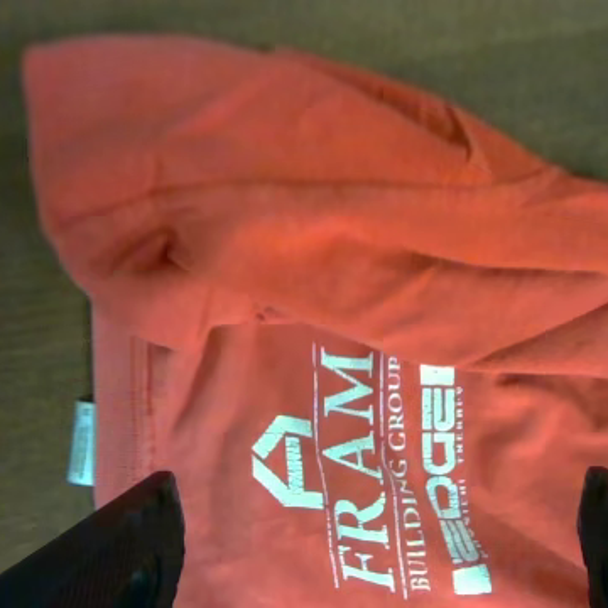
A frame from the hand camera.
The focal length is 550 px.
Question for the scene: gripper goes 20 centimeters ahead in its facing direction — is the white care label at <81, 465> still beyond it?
No.
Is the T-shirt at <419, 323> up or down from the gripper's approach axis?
Down.
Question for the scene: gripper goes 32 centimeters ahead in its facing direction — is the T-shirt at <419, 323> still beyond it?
No.
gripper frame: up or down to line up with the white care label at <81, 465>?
Down.
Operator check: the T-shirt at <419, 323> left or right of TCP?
right
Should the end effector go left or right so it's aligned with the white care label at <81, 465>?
left
